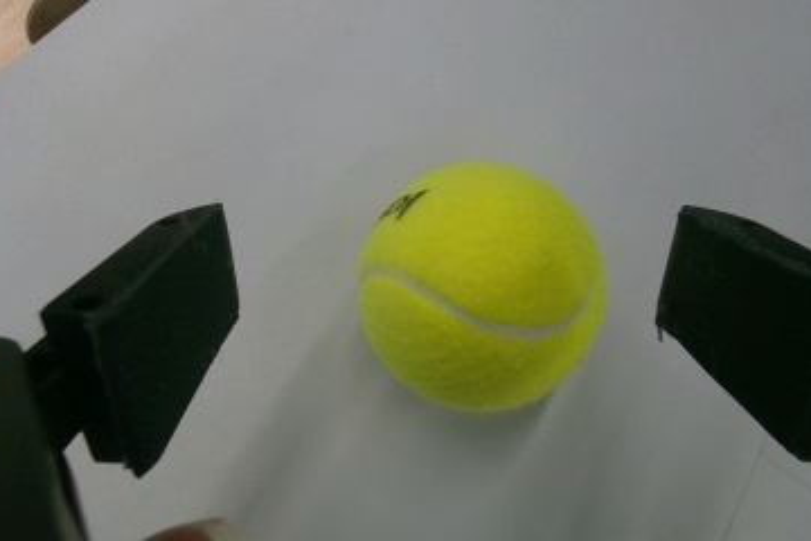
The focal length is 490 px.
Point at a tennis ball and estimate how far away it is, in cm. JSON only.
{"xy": [485, 273], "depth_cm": 10.7}
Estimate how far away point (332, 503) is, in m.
0.15
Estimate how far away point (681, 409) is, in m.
0.17
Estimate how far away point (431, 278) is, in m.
0.11
